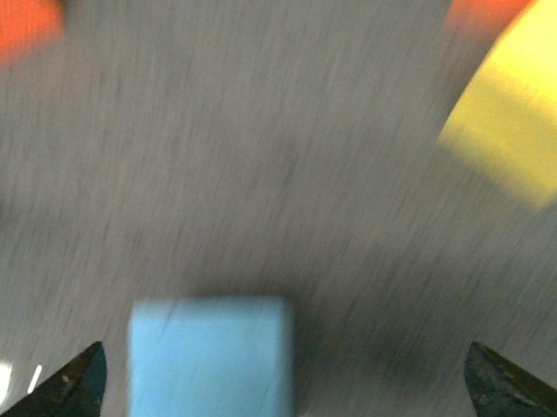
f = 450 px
Query: If the photo were rotated 180 degrees, which side would the yellow foam cube at x=523, y=121 end up on, left or right? Format: JSON
Result: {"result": "left"}
Query: Which way should the camera turn, right or left, for the yellow foam cube at x=523, y=121 to still be visible after whatever is at the centre of the current view has left the frame? Format: JSON
Result: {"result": "right"}
